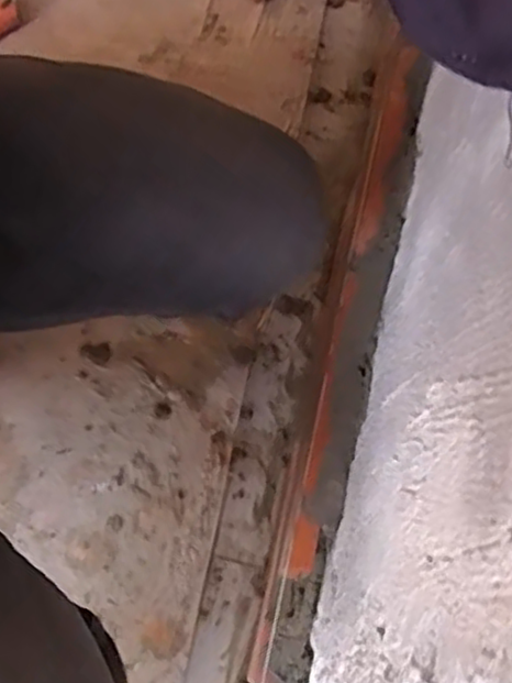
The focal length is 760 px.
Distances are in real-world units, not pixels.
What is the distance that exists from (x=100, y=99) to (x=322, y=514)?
317 mm

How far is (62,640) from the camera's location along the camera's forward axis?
33.1cm

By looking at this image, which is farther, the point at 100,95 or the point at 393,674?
the point at 100,95

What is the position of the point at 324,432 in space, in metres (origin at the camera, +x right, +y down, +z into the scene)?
(0.050, 0.068, 0.569)

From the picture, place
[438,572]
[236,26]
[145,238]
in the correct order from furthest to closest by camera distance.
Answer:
[236,26], [145,238], [438,572]

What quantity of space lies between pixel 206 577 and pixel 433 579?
36.1 cm

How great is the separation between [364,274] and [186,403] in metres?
0.201

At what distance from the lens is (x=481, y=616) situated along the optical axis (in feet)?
0.808

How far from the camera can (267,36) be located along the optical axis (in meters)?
0.842

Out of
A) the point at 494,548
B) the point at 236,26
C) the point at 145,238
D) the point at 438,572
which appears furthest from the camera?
the point at 236,26

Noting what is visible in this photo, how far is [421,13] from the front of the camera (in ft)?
0.610

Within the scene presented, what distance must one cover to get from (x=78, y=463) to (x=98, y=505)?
4.3cm

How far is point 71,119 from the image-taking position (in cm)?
45.8

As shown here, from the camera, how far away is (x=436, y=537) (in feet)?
1.025

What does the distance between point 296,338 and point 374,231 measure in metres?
0.152

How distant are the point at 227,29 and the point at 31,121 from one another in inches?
18.04

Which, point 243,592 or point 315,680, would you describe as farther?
point 243,592

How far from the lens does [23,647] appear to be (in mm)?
313

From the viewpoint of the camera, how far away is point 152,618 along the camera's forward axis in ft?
1.976

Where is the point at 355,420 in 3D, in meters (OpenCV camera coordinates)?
(0.071, 0.058, 0.557)

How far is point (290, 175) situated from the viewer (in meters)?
0.489

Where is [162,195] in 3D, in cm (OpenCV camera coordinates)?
(-5.8, -8.9, 45.8)
